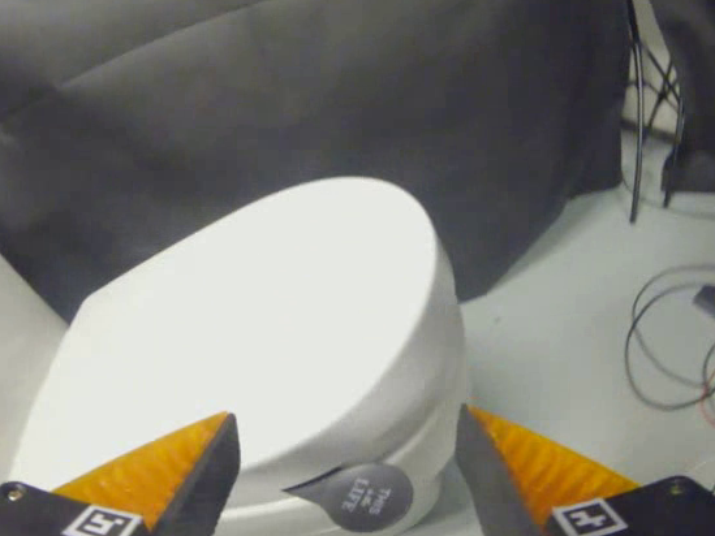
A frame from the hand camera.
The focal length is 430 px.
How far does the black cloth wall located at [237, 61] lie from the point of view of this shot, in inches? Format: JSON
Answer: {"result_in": 21.2}
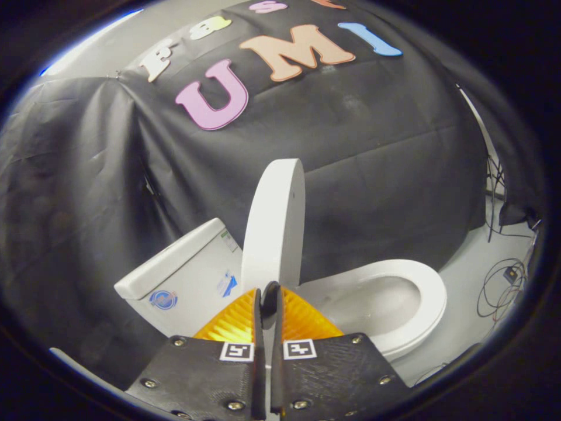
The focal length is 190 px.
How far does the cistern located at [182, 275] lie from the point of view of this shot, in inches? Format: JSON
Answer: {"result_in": 12.3}
